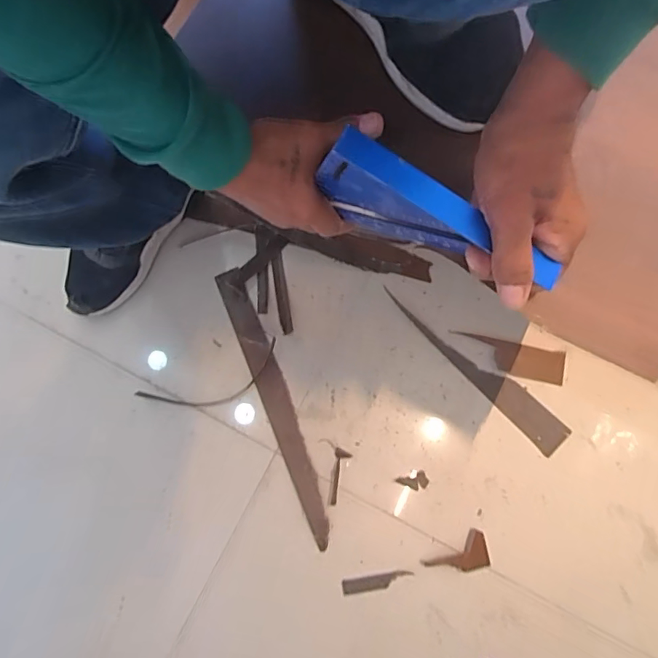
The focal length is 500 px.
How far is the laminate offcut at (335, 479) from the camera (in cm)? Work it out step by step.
Edges: (340, 447), (333, 506)
Physical span: about 8.0 cm
Span in the image = sqrt((340 - 333)^2 + (506 - 447)^2) = 59 px
Distance from the camera = focal length * physical span / span in the image = 500 * 8.0 / 59 = 67.8 cm
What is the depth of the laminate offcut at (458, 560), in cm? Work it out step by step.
Edges: (421, 564), (487, 546)
Physical span: about 8.9 cm
Span in the image = sqrt((487 - 421)^2 + (564 - 546)^2) = 68 px
Distance from the camera = focal length * physical span / span in the image = 500 * 8.9 / 68 = 65.4 cm
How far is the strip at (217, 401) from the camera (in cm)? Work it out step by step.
Edges: (134, 395), (276, 339)
Physical span: about 22.0 cm
Span in the image = sqrt((276 - 134)^2 + (395 - 339)^2) = 153 px
Distance from the camera = focal length * physical span / span in the image = 500 * 22.0 / 153 = 71.9 cm
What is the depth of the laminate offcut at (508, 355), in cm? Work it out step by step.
Edges: (451, 332), (565, 356)
Physical span: about 16.6 cm
Span in the image = sqrt((565 - 451)^2 + (356 - 332)^2) = 116 px
Distance from the camera = focal length * physical span / span in the image = 500 * 16.6 / 116 = 71.6 cm
